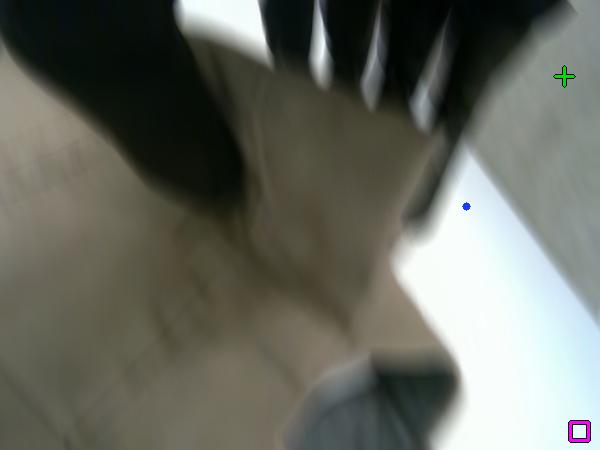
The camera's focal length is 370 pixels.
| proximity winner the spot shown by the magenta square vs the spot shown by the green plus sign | spot shown by the magenta square |
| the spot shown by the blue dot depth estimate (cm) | 49.2 |
